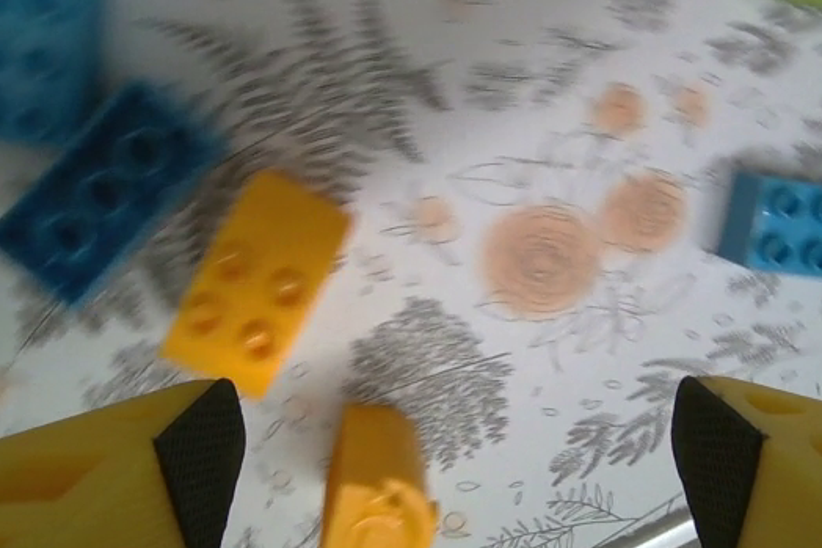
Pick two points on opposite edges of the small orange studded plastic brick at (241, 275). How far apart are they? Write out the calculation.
Physical span ≈ 3.1 cm
Edge pixels: (205, 256), (309, 311)
Apparent span = √((309 − 205)² + (311 − 256)²) = 118 px
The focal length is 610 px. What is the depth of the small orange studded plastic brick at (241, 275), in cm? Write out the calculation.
Distance = focal length × physical span ÷ apparent span = 610 × 3.1 ÷ 118 = 16.0 cm
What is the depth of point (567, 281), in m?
0.216
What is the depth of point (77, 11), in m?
0.167
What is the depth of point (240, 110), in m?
0.194
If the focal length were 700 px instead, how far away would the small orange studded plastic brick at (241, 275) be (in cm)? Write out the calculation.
Distance = focal length × physical span ÷ apparent span = 700 × 3.1 ÷ 118 = 18.4 cm
